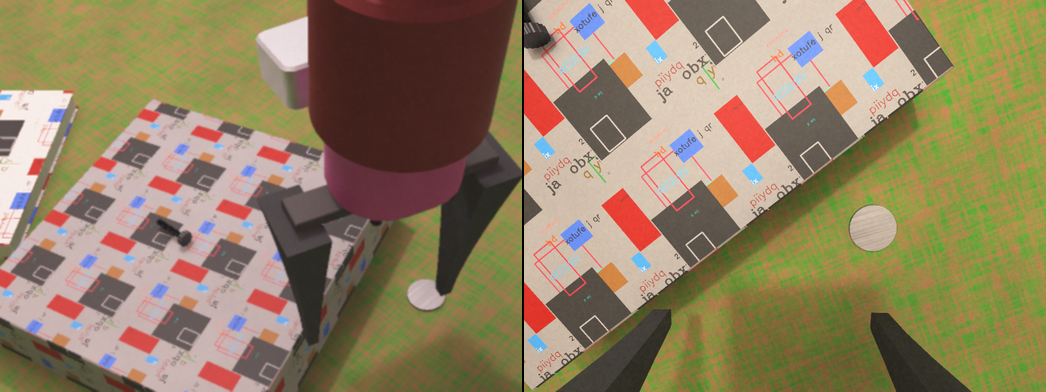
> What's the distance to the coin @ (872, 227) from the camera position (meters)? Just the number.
0.159
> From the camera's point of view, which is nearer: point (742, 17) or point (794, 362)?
point (742, 17)
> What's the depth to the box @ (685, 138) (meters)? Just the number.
0.115
